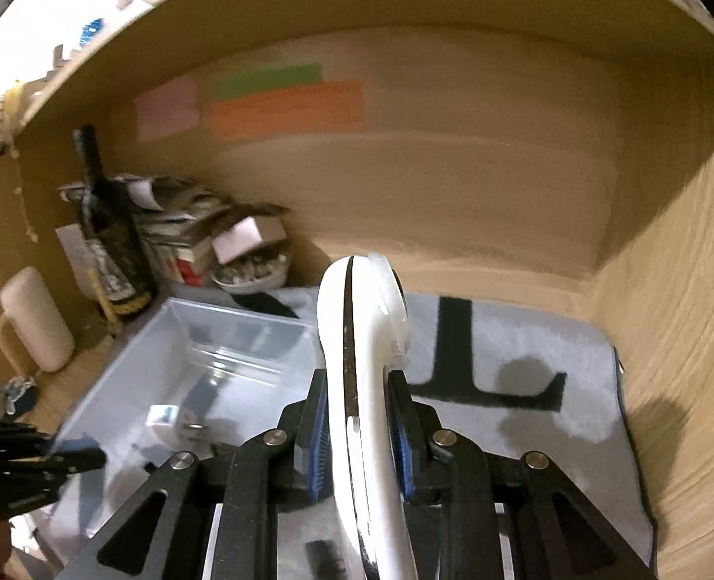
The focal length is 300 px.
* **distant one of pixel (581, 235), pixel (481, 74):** pixel (581, 235)
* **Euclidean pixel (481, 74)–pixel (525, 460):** 13.6 inches
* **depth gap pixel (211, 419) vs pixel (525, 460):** 7.0 inches
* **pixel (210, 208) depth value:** 13.9 inches
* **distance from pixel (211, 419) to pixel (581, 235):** 18.3 inches
